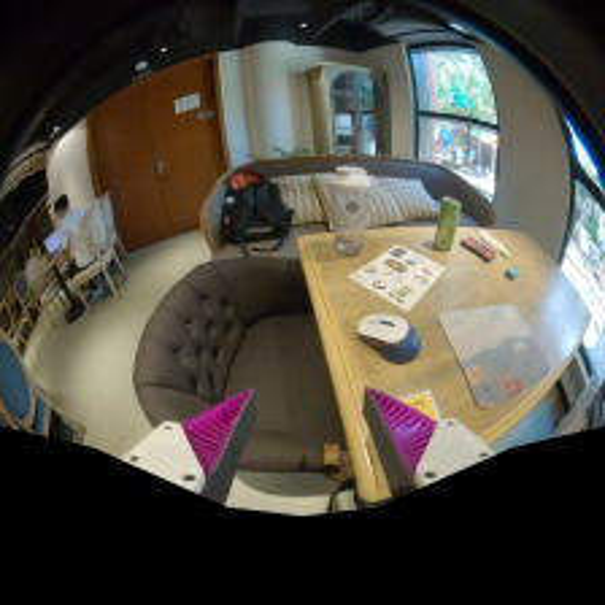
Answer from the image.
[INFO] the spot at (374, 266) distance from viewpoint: 0.530 m
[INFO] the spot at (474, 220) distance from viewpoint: 1.230 m
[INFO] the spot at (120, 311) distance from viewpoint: 1.708 m
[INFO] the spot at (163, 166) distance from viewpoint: 2.158 m
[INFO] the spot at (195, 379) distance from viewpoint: 0.515 m
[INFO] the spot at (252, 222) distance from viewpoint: 1.148 m
